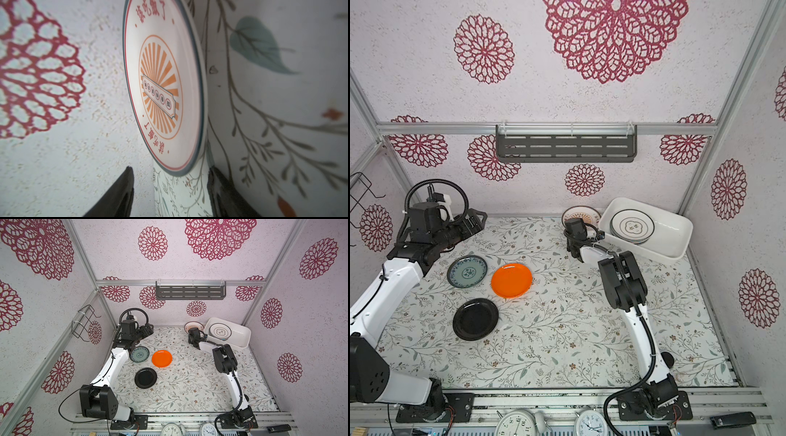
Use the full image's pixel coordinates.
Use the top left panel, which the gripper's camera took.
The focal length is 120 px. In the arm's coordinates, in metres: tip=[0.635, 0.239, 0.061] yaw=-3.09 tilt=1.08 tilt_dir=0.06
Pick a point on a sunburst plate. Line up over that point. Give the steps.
Sunburst plate: at (160, 88)
Going straight down, the gripper lands at: (183, 168)
Error right in the image ≈ -0.066 m
Error up in the image ≈ 0.041 m
Image right, in the arm's axes = (cos(yaw), sin(yaw)) = (cos(-3.09), sin(-3.09)) = (-0.999, -0.052)
Image up, in the arm's axes = (-sin(yaw), cos(yaw)) = (0.052, -0.999)
Move = error right · image right + error up · image up = -0.066 · (-0.999, -0.052) + 0.041 · (0.052, -0.999) = (0.068, -0.038) m
New position = tip + move = (0.635, 0.239) + (0.068, -0.038) = (0.703, 0.201) m
Length of the move = √(0.068² + (-0.038)²) = 0.078 m
Already lined up (within 0.02 m)? 0.078 ≥ 0.02, so no
